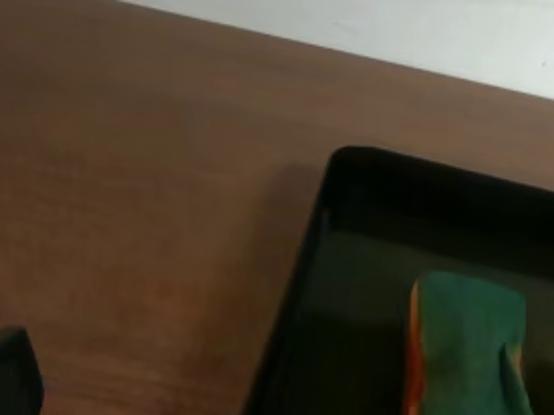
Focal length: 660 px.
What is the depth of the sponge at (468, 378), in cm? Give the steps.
True size ≈ 4.9 cm
Edge pixels: (407, 375), (521, 382)
Apparent size = √((521 - 407)² + (382 - 375)²) = 114 px
Distance from the camera = focal length · true size / apparent size = 660 · 4.9 / 114 = 28.4 cm
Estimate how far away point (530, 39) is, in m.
0.61
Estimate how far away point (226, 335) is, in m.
0.31
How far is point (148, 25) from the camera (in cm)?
59.7
